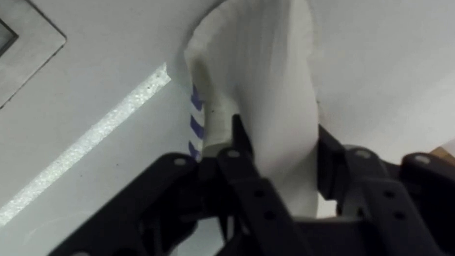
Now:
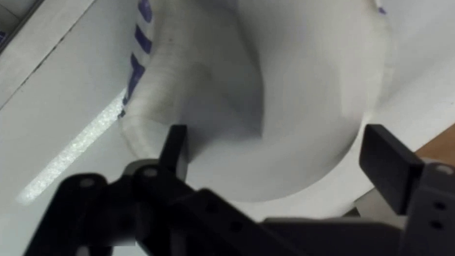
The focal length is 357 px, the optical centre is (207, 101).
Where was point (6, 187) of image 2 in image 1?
out of view
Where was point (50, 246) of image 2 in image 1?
on the gripper
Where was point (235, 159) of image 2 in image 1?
hidden
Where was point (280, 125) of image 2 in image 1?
hidden
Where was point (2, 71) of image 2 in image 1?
out of view
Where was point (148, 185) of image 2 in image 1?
on the gripper
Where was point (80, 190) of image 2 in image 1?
on the gripper
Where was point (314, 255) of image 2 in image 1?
on the gripper
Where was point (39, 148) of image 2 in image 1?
out of view
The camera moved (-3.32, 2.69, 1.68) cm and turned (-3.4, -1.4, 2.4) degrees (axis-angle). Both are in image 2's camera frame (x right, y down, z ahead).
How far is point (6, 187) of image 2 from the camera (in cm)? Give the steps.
Same point in image 1: out of view, so can't triangulate
Depth by eye ~ 21.8 cm
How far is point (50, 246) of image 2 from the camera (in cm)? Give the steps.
Same point in image 1: it moves with the camera, so can't triangulate
Depth by eye ~ 8.4 cm
